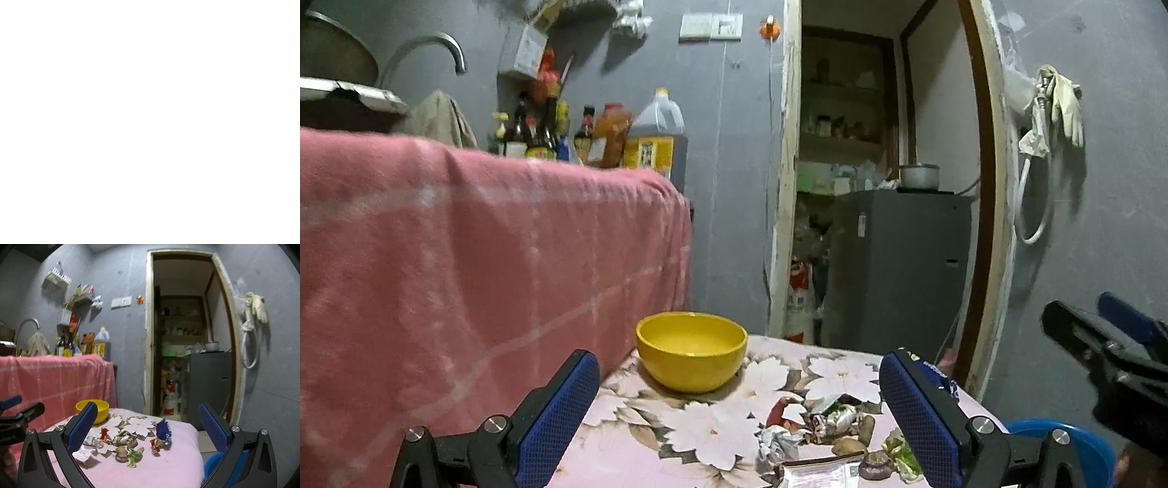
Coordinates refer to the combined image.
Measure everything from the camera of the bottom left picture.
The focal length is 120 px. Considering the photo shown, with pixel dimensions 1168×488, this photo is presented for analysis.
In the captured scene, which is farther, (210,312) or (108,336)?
(210,312)

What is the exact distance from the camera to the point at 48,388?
29.4 centimetres

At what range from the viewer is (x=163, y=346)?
211.0 cm

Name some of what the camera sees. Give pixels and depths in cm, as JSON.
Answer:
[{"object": "blue wrapper", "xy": [163, 431], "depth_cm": 29.1}]

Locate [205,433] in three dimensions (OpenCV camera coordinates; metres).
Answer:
(0.610, 0.726, 1.052)

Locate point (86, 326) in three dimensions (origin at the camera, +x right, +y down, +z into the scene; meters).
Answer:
(-0.570, -0.360, 0.927)

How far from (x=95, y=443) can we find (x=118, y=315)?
875mm

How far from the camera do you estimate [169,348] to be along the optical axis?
196.4 cm

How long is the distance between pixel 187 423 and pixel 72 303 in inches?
47.20

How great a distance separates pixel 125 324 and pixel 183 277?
1468 millimetres

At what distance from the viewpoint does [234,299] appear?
659mm

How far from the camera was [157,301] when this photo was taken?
169.1cm

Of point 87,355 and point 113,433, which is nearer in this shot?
point 113,433

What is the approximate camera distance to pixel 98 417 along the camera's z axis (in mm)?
374

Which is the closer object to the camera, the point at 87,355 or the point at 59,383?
the point at 59,383

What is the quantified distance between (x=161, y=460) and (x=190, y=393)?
0.983 metres

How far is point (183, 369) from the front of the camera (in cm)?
148.2

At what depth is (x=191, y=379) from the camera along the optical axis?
3.675 ft
